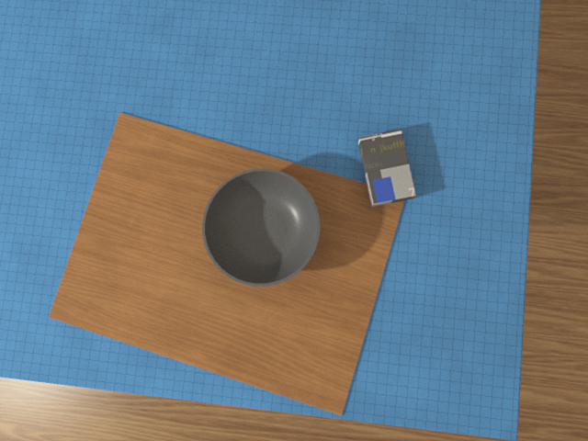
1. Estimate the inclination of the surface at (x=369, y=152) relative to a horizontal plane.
0°.
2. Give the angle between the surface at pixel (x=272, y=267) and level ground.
42°.
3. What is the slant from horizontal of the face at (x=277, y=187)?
48°.
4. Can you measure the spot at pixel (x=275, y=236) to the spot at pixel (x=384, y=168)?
14.5 centimetres.
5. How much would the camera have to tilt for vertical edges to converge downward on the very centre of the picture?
8°.
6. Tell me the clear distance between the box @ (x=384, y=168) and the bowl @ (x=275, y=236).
6.5 centimetres.
